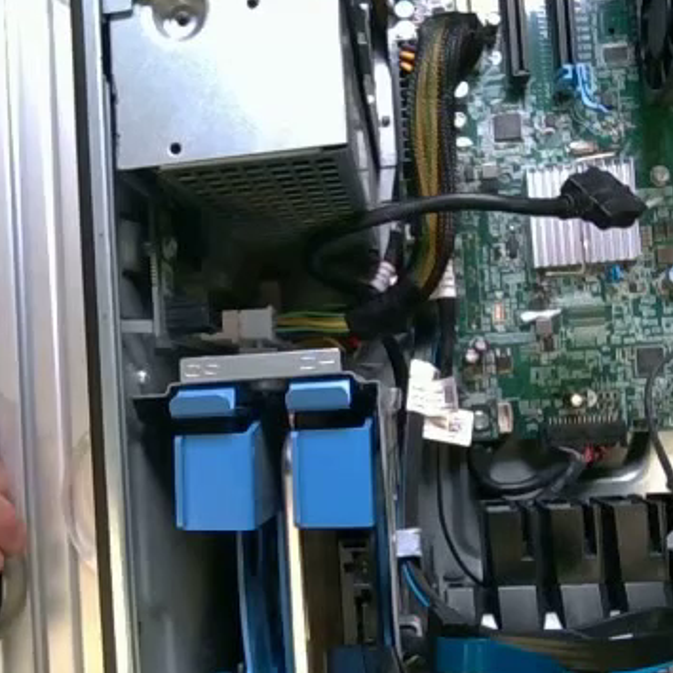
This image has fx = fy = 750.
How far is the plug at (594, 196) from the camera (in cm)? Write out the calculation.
True size ≈ 2.7 cm
Endpoints: (568, 177), (632, 225)
Size in the image = √((632 - 568)² + (225 - 177)²) = 80 px
Distance from the camera = focal length · true size / size in the image = 750 · 2.7 / 80 = 25.3 cm
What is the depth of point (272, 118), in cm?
19.3
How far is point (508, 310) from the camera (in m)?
0.325
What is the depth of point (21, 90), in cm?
39.1
